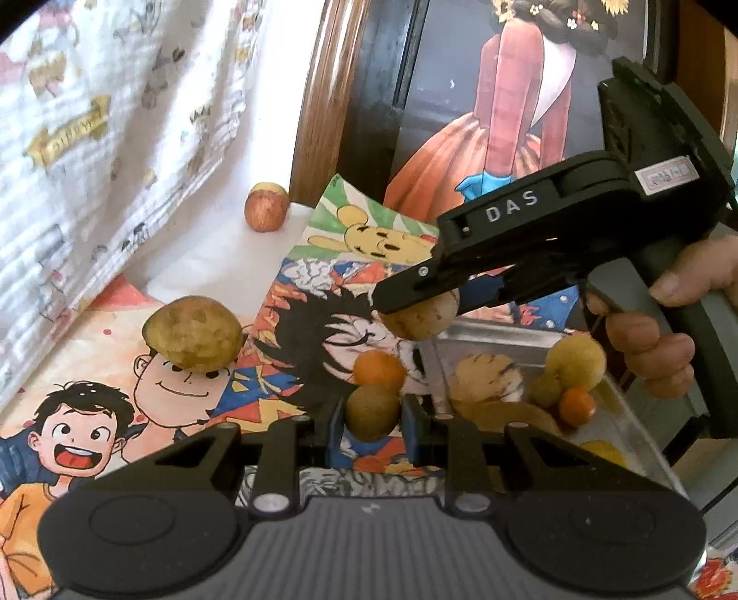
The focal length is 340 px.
How much distance lies between point (375,162) and point (164,71), point to point in centimeters? Answer: 57.9 cm
What's the distance from my viewpoint to point (110,264) in centimeters? Answer: 20.7 cm
Is point (273,153) nearer than 20 cm to the camera or not? True or false? Answer: false
Identify whichever of point (164,71) and point (375,162) lies farther from the camera. Answer: point (375,162)
